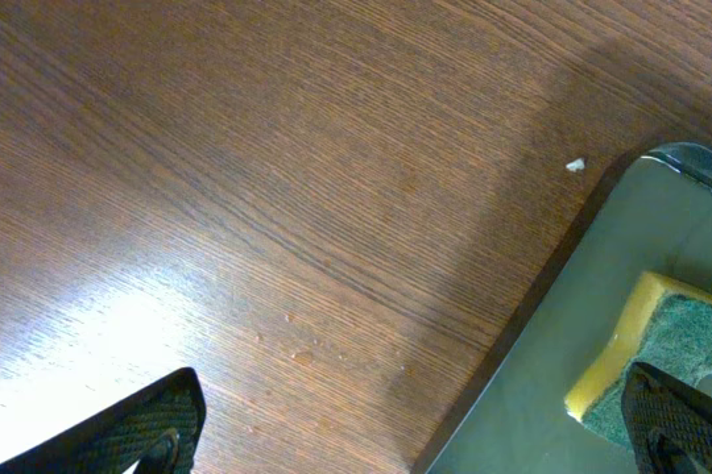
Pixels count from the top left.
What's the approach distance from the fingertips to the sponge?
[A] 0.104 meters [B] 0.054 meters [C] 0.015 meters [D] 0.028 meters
[A]
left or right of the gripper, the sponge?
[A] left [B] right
[B]
